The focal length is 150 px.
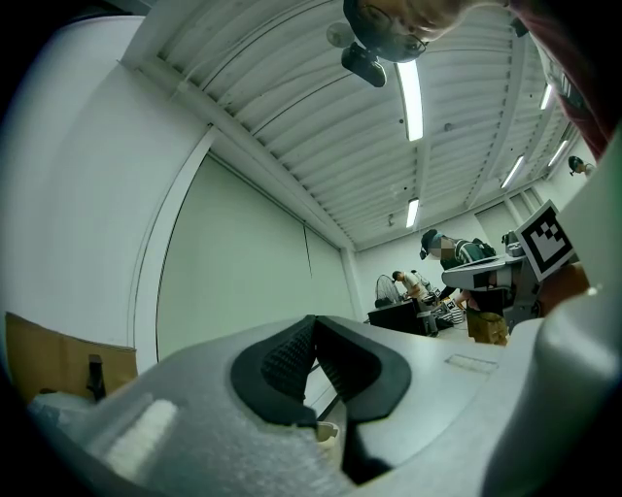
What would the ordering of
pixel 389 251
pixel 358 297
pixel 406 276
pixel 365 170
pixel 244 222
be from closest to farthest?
1. pixel 244 222
2. pixel 365 170
3. pixel 406 276
4. pixel 358 297
5. pixel 389 251

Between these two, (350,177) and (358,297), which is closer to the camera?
(350,177)

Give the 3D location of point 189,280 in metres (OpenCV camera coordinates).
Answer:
(-0.738, 0.204, 0.726)

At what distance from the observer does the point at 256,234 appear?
1.378 metres

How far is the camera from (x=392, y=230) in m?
3.868

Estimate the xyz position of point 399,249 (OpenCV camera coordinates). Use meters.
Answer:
(2.561, 0.100, 3.863)

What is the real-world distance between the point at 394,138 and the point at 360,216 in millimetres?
1754

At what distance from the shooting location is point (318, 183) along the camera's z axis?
6.904 ft

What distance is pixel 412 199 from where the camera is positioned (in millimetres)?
2160

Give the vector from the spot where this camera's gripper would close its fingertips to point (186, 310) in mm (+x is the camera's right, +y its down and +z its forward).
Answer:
(-721, 311, 539)

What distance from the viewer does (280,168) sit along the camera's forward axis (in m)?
1.672

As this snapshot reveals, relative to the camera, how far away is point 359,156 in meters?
1.721

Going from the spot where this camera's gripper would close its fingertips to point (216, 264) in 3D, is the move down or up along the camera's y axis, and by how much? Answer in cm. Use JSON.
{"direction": "down", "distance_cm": 7.4}

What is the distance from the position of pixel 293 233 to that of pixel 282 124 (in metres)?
1.326

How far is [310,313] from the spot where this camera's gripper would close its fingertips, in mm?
1789

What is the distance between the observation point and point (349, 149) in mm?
1611

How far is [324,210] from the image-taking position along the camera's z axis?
2710 millimetres

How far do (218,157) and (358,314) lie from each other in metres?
3.722

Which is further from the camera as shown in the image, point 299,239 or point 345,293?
point 345,293

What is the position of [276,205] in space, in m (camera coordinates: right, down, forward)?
(-0.456, -0.544, 1.862)

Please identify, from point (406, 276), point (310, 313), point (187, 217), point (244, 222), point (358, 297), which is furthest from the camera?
point (358, 297)

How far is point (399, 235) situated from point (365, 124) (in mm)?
3341

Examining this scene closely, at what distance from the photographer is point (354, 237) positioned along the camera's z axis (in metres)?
3.924

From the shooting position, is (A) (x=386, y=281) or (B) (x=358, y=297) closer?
(A) (x=386, y=281)

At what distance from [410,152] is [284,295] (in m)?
2.513

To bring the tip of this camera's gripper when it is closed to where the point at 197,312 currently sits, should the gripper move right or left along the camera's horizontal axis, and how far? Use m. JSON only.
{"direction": "left", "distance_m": 0.684}

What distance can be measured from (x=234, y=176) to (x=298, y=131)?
2.759 feet
